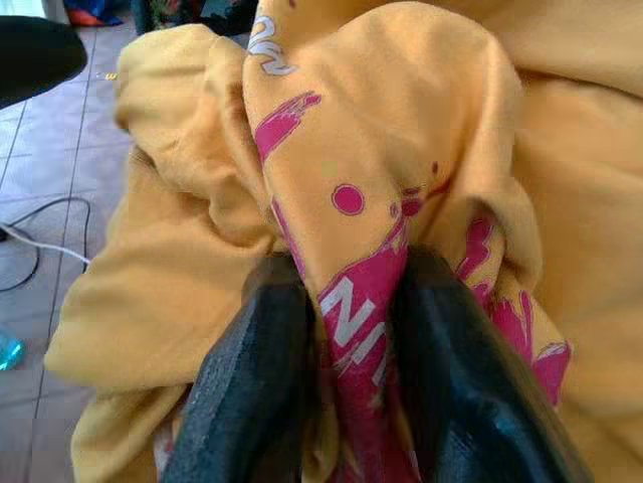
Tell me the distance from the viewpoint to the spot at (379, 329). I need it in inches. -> 2.8
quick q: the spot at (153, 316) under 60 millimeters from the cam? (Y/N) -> N
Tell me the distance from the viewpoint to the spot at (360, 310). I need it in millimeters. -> 70
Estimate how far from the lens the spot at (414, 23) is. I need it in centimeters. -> 10.7
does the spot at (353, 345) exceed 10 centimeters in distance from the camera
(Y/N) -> N
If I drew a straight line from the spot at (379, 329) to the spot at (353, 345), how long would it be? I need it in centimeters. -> 0.5
